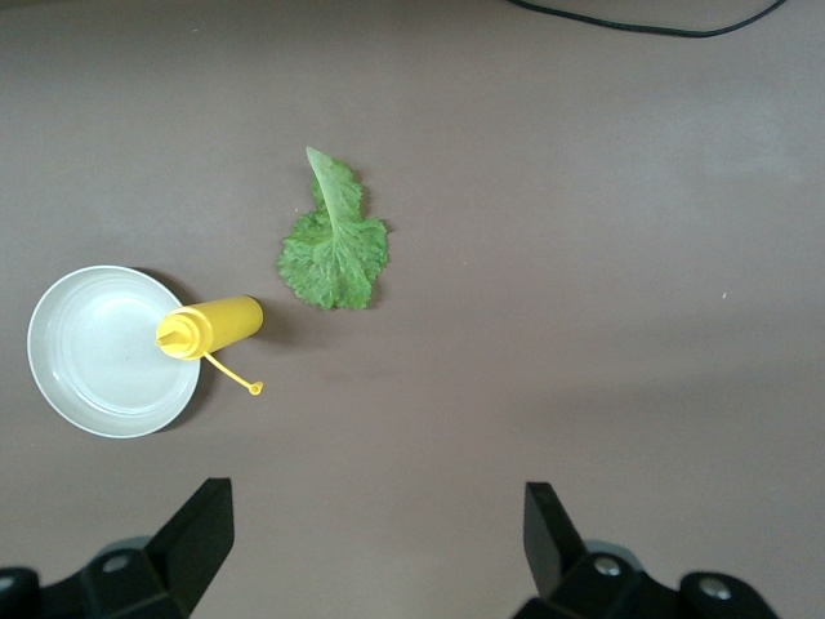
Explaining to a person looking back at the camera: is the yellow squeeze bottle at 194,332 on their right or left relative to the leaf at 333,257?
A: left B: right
B
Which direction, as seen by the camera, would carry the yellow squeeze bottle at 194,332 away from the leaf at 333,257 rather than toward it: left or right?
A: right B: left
B
